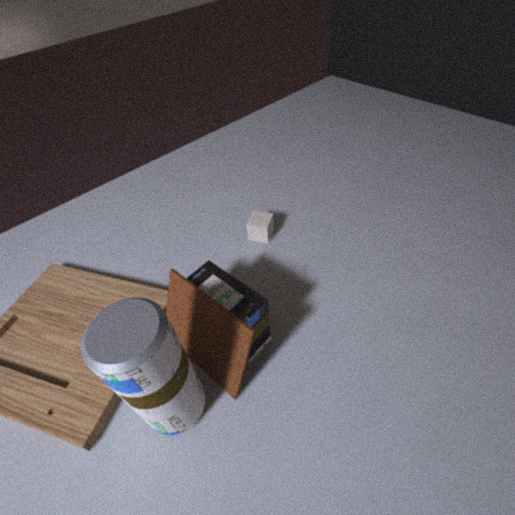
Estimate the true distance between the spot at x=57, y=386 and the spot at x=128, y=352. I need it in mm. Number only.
172
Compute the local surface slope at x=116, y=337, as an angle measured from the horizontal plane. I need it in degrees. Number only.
0
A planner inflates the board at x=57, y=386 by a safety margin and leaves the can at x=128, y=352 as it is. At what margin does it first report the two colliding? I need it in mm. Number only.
28
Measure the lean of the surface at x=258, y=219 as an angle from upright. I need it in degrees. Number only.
90
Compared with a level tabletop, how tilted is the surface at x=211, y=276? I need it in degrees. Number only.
0
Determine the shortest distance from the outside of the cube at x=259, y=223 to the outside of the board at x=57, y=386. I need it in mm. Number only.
121
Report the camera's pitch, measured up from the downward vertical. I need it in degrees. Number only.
42
